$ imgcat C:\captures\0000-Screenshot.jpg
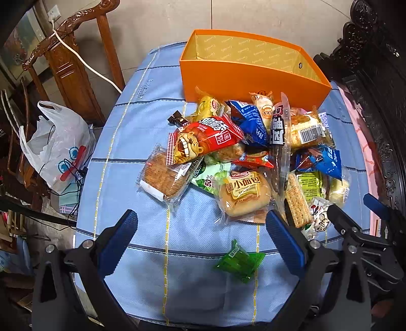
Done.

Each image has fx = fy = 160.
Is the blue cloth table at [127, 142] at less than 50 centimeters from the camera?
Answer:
Yes
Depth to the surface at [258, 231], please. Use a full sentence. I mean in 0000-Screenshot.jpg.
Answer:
The distance between the lens and the surface at [258, 231] is 23.2 centimeters.
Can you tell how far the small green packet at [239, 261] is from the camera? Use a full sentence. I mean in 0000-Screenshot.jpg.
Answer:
Relative to the camera, the small green packet at [239, 261] sits at a depth of 20.2 centimeters.
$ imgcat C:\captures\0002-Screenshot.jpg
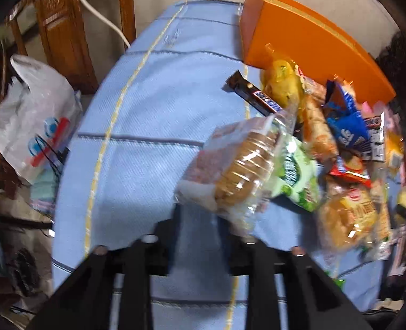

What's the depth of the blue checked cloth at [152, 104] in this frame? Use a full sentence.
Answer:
From the lens, the blue checked cloth at [152, 104] is about 17.6 centimeters away.
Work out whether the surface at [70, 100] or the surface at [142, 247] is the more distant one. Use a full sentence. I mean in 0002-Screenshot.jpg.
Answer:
Of the surface at [70, 100] and the surface at [142, 247], the one sitting further away is the surface at [70, 100].
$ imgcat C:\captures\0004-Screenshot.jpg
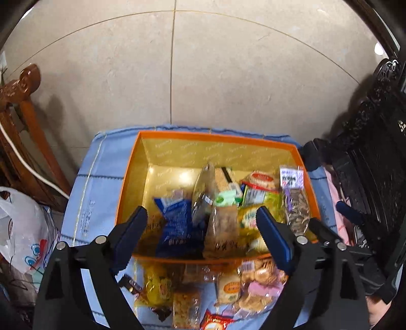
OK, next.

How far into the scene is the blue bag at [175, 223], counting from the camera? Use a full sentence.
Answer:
Relative to the camera, the blue bag at [175, 223] sits at a depth of 20.7 centimeters.
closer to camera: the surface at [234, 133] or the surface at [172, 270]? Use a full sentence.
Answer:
From the camera's viewpoint, the closer of the surface at [234, 133] and the surface at [172, 270] is the surface at [172, 270].
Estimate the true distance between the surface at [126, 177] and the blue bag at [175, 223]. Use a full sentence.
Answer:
The distance of the surface at [126, 177] from the blue bag at [175, 223] is about 9.9 centimeters.
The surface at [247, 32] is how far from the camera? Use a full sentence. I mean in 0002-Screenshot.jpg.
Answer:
The distance between the lens and the surface at [247, 32] is 19.1 centimeters.
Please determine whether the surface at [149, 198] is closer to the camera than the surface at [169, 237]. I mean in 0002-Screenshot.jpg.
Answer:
No
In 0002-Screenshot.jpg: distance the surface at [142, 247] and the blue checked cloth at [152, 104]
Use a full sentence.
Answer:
As the crow flies, the surface at [142, 247] to the blue checked cloth at [152, 104] is 15.7 centimeters.
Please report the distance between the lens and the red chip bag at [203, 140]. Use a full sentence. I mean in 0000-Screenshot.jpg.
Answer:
As far as I can tell, the red chip bag at [203, 140] is 20.9 centimeters from the camera.
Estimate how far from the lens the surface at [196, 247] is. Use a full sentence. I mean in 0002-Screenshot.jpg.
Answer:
The surface at [196, 247] is at a depth of 13.5 centimeters.
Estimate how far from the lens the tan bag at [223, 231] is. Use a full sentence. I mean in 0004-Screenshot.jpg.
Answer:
As far as I can tell, the tan bag at [223, 231] is 20.7 centimeters from the camera.
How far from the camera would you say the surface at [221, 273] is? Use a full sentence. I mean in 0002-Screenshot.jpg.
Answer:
The surface at [221, 273] lies at roughly 12.9 centimeters from the camera.
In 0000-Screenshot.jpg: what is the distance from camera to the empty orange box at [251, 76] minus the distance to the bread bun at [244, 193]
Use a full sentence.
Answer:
With the bread bun at [244, 193] set to zero depth, the empty orange box at [251, 76] sits at 6.2 centimeters.
